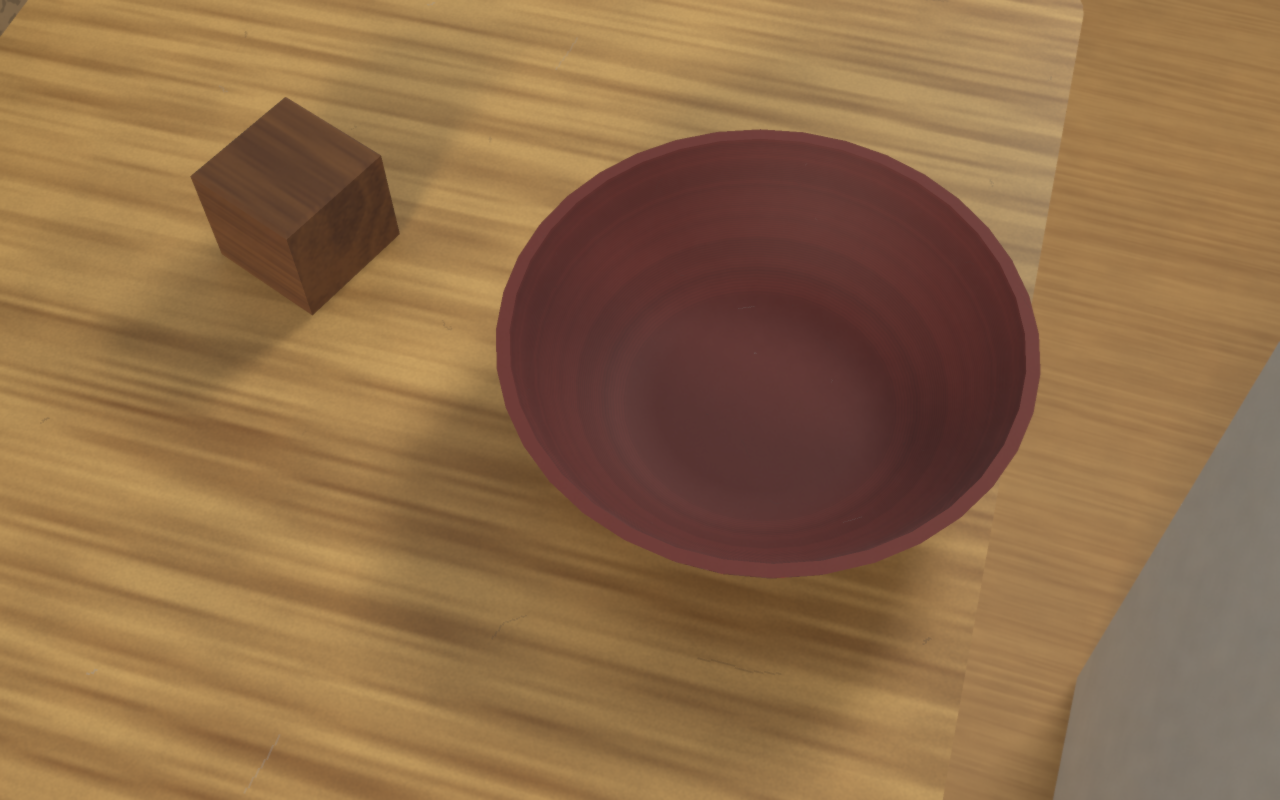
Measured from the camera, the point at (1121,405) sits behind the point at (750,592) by 951 mm.
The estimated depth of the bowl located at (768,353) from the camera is 356 mm.
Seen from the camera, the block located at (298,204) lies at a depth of 347 mm.
